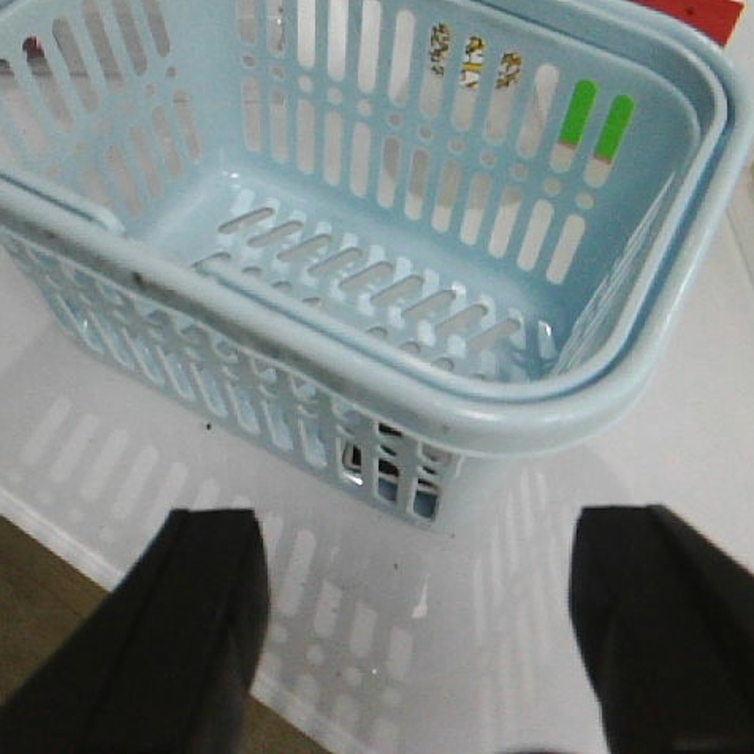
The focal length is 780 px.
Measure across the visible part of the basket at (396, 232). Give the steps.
True span: about 28.4 cm
Edge pixels: (15, 258), (699, 258)
Span in the image = 699 - 15 = 684 px
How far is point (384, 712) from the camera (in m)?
0.35
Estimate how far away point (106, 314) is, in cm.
35.1
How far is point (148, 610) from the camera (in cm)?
9.0
